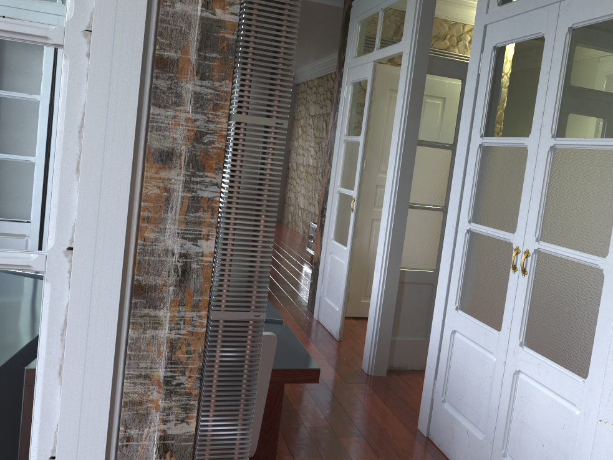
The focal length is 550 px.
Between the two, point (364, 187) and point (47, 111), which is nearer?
point (47, 111)

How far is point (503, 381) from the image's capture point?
8.09 feet

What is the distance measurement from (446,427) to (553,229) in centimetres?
122

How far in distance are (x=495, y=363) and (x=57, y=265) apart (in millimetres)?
2068

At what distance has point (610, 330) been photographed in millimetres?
1943

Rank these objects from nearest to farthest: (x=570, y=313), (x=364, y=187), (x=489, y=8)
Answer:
(x=570, y=313) < (x=489, y=8) < (x=364, y=187)

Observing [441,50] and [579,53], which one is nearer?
[579,53]

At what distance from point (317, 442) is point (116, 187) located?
2159 mm

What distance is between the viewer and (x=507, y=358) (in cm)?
245

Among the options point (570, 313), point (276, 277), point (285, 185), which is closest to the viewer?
point (570, 313)

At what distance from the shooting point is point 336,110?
4.86m

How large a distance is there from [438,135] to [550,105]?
1494 millimetres

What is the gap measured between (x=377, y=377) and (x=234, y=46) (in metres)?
3.09

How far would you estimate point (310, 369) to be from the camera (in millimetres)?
2043

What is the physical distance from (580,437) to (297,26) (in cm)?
181

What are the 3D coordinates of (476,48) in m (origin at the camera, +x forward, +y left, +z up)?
(2.79, -0.87, 0.93)

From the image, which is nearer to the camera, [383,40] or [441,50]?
[383,40]

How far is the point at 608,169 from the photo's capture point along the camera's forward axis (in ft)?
6.55

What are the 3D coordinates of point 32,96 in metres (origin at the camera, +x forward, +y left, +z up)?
(1.02, 0.51, 0.25)

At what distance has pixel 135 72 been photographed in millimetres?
1039

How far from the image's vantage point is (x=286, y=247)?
8.32 metres

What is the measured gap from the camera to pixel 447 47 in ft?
16.2

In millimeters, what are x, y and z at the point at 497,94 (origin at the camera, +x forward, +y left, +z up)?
(2644, -925, 656)
